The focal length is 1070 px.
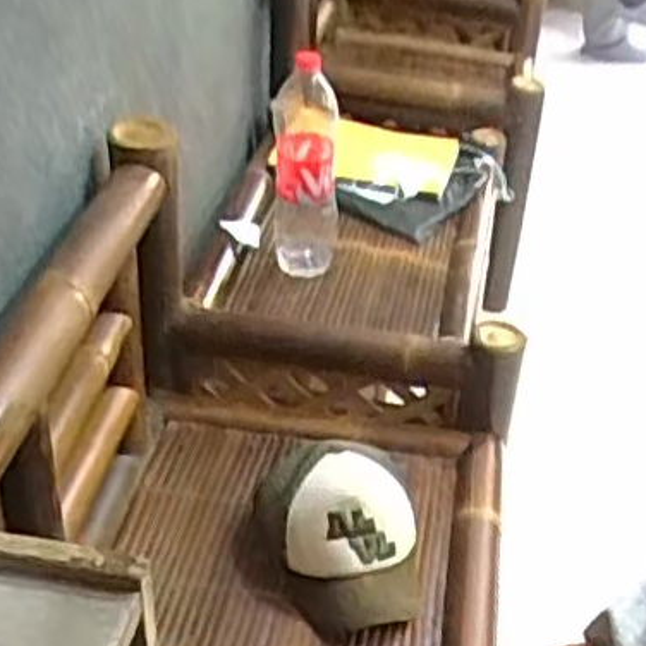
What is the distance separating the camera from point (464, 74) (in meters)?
2.143

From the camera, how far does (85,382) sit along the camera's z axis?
112.6cm

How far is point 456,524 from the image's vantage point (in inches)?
49.60

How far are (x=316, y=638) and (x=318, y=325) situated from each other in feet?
1.632

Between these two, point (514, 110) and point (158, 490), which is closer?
point (158, 490)

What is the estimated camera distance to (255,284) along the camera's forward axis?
1599 millimetres

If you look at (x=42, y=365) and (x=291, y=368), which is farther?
(x=291, y=368)

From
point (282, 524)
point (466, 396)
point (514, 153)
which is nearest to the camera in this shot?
point (282, 524)

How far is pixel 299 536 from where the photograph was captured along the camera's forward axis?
1.120 m

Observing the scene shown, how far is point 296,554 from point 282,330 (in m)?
0.395

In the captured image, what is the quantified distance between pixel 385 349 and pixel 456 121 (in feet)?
2.371

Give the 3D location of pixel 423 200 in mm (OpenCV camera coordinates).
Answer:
(173, -207, 1844)

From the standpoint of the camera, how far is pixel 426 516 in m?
1.277

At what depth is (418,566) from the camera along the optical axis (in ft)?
3.921

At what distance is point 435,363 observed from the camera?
1.378 meters

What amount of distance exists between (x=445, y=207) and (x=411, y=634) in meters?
0.924

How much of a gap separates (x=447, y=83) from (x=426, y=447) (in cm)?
99.3

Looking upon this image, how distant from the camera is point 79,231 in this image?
1180 mm

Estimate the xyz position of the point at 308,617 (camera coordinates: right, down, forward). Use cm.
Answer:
(-1.6, 30.9, 111.5)

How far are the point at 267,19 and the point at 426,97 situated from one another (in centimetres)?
31.9

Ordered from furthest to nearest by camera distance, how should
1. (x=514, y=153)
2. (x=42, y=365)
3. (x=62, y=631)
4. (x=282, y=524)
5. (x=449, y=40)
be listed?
(x=449, y=40)
(x=514, y=153)
(x=282, y=524)
(x=42, y=365)
(x=62, y=631)

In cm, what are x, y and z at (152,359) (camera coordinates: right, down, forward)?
(-20.4, 4.6, 133.4)

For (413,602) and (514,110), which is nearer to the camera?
(413,602)
